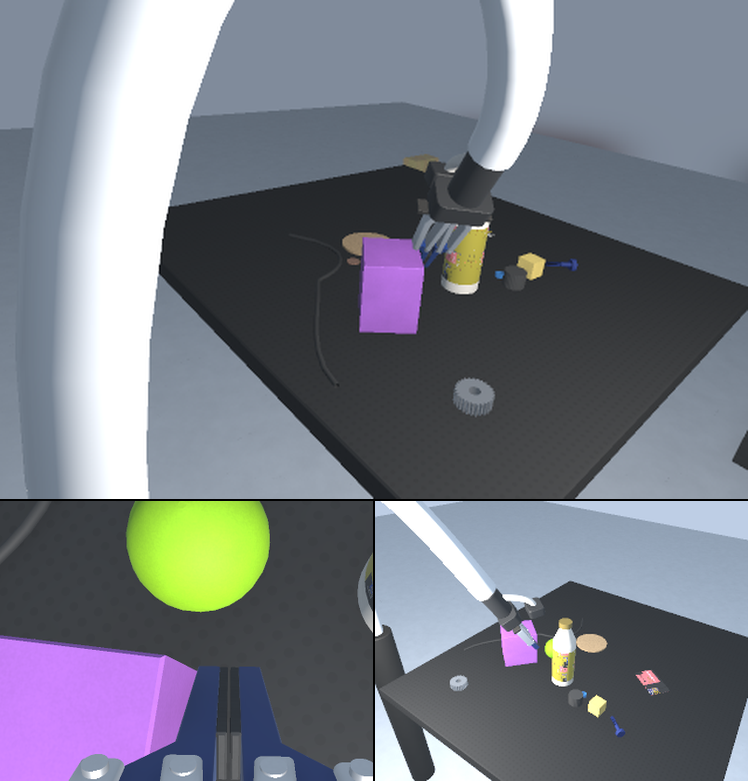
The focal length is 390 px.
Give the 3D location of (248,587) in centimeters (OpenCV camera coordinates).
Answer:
(2.4, -2.1, 14.6)

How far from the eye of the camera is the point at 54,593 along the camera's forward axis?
19.8cm

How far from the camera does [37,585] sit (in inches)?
7.91

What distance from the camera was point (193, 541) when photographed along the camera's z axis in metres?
0.127

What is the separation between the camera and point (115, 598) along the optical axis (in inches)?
7.48

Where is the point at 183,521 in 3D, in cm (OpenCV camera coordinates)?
(-0.1, -3.9, 12.7)

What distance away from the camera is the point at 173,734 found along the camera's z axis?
3.77 inches

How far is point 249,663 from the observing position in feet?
0.556

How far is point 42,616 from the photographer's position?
197 millimetres

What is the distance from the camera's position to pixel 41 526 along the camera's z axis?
0.207m

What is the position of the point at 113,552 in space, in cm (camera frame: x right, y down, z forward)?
(-3.6, -4.4, 19.5)

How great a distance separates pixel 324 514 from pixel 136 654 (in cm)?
13.3

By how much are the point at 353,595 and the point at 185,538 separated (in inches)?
3.31

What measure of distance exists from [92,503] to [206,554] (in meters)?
0.101

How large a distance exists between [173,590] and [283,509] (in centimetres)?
7.8

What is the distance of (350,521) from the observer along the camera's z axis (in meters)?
0.170
